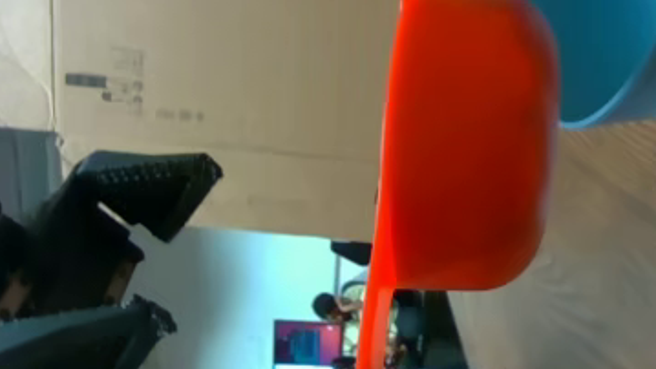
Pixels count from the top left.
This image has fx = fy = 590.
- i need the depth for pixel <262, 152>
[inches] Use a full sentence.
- From where the picture was taken, pixel <262, 152> is about 42.2 inches away.
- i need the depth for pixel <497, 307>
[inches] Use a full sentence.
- From where the picture was taken, pixel <497, 307> is about 25.3 inches away.
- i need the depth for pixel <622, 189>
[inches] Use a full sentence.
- From where the picture was taken, pixel <622, 189> is about 14.3 inches away.
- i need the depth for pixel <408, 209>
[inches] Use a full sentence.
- From where the picture was taken, pixel <408, 209> is about 3.6 inches away.
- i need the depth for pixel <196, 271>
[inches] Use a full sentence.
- From where the picture was taken, pixel <196, 271> is about 147.6 inches away.
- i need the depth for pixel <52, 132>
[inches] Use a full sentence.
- From where the picture was taken, pixel <52, 132> is about 41.5 inches away.
